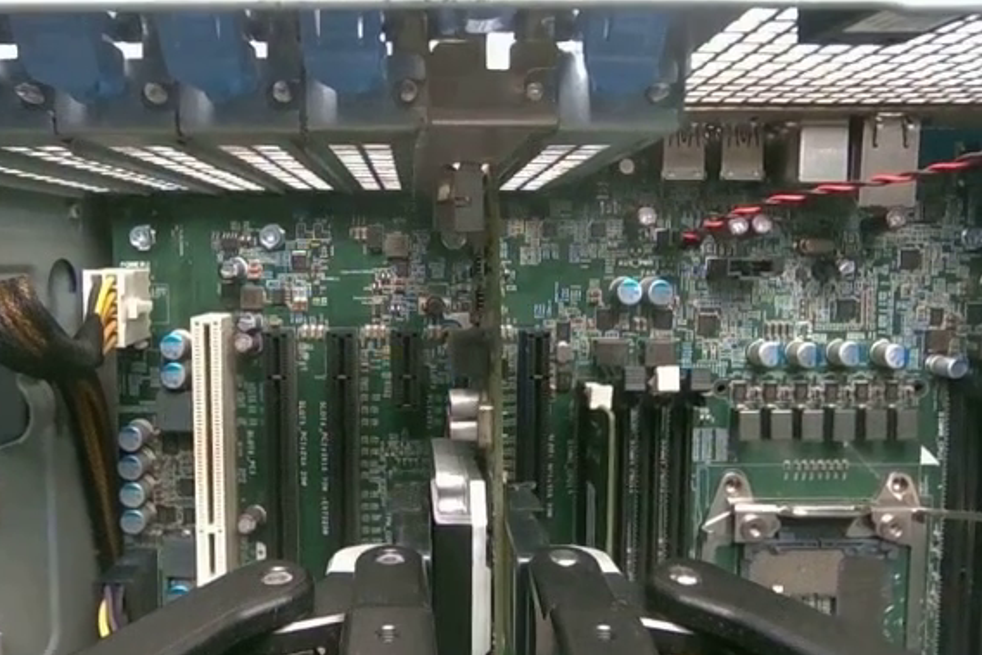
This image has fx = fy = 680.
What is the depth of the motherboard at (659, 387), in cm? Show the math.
Physical size ≈ 27.1 cm
Edges: (129, 349), (948, 409)
Size in pixels = √((948 − 129)² + (409 − 349)²) = 821 px
Depth = focal length × physical size ÷ size in pixels = 680 × 27.1 ÷ 821 = 22.4 cm
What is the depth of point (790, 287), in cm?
22.1
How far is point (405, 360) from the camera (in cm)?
21.7
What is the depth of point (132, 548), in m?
0.221
